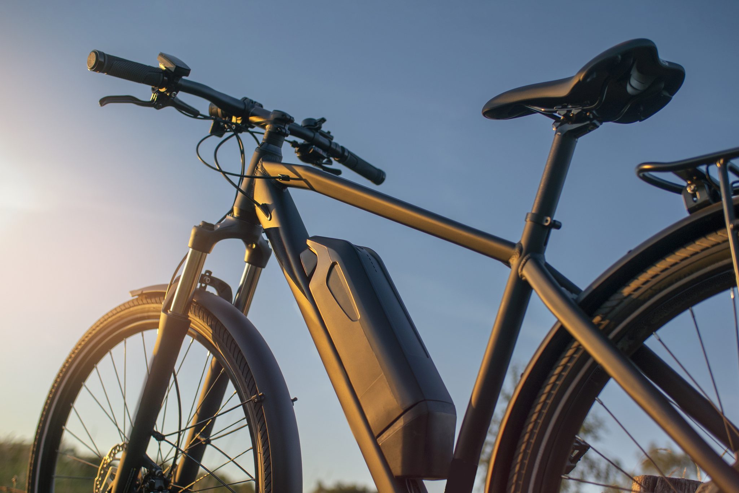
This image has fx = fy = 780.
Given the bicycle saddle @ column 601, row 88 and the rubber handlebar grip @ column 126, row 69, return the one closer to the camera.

the bicycle saddle

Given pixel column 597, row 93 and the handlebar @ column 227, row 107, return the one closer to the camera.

pixel column 597, row 93

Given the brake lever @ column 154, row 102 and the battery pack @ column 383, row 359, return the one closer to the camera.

the battery pack

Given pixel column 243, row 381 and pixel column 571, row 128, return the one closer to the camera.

pixel column 571, row 128

